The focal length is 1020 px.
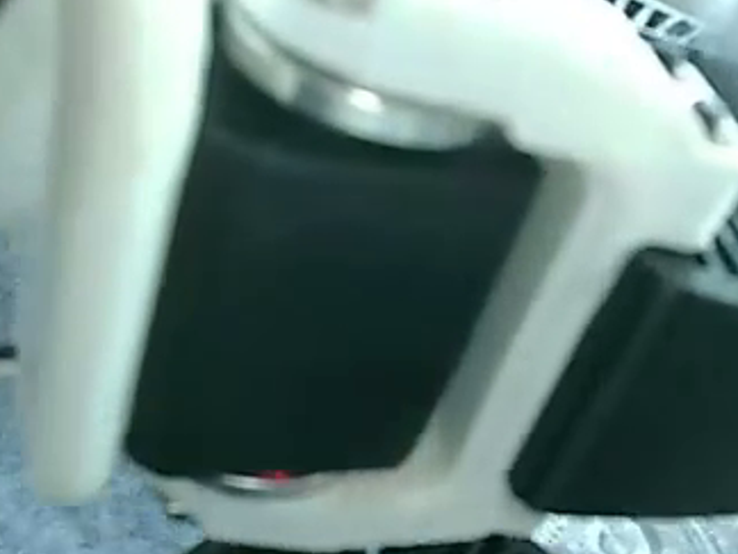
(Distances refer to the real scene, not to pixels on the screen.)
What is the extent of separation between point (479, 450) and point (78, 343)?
0.032m

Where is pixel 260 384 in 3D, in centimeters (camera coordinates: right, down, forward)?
(-0.8, 0.8, 7.7)

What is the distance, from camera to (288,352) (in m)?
0.076

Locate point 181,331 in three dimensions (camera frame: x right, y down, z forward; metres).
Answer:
(-0.013, 0.004, 0.072)

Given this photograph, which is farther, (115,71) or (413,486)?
(413,486)

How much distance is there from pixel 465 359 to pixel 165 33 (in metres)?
0.034

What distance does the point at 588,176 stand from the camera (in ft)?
0.224

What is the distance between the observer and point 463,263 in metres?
0.074

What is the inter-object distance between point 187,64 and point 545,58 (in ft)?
0.074

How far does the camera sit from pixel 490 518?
84 mm

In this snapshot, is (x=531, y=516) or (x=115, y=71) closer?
(x=115, y=71)

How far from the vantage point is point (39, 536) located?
0.258m

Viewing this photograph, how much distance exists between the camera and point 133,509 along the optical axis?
0.879 feet

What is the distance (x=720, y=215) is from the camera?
0.231ft

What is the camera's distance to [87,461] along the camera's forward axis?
0.077 m

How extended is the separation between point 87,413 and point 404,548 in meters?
0.050

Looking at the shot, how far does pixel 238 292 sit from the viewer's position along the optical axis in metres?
0.071

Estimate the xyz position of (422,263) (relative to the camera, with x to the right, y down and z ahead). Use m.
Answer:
(0.004, -0.001, 0.073)
